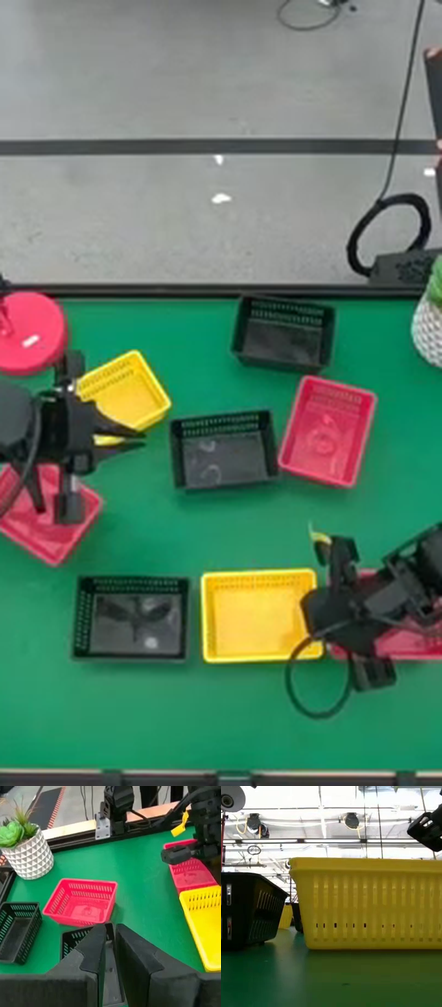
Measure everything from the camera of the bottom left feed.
With respect to the fingers, the red basket @ (185, 878) is located on the right.
From the viewpoint of this photo, the red basket @ (185, 878) is 48.7 centimetres away.
